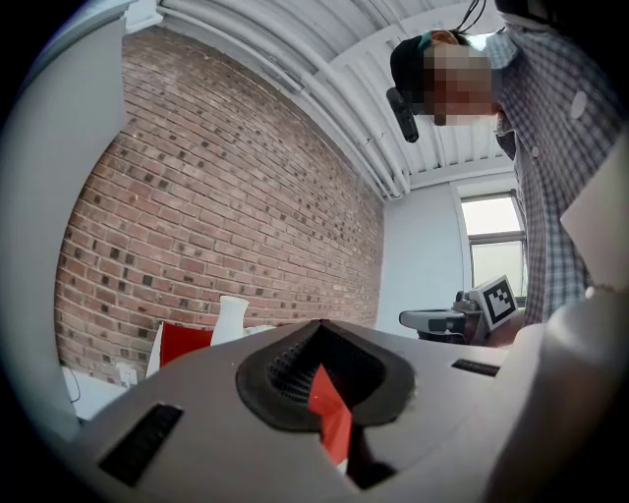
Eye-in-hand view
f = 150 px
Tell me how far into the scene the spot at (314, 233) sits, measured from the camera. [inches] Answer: 42.9 in
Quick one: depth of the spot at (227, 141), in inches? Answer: 25.4 in
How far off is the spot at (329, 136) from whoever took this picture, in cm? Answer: 132.2 cm
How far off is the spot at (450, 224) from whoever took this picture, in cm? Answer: 155.3 cm
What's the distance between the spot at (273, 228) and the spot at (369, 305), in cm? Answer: 145.0 cm
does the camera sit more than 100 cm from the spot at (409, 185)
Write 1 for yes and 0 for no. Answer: 1
